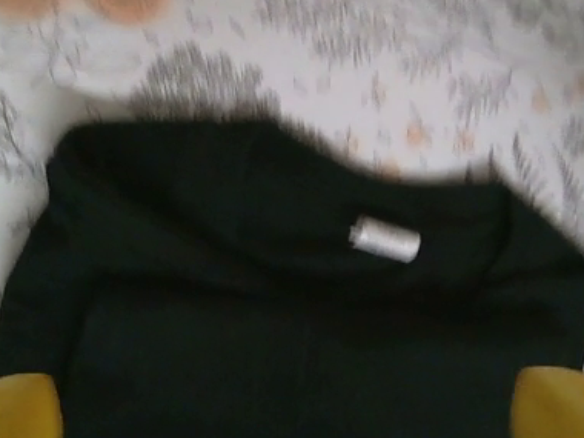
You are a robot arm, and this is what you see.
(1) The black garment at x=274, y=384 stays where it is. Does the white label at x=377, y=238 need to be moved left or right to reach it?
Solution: left
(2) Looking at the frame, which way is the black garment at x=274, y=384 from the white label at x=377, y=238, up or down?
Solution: down
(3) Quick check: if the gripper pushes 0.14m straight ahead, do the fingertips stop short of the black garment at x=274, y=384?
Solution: No.
